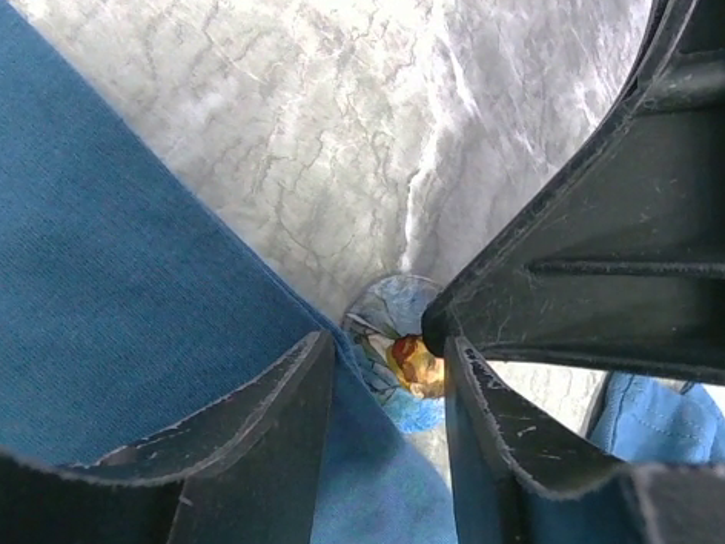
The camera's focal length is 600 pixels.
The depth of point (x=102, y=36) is 13.1 cm.
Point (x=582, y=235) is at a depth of 13.5 cm.
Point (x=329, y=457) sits 15.1 cm from the camera.
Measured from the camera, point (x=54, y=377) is 11.8 cm away.
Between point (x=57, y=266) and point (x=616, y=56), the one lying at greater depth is point (x=616, y=56).
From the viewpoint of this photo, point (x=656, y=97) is 11.7 cm away.
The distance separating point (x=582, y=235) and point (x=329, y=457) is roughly 8.2 cm.
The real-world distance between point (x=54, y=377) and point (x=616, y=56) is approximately 24.9 cm.
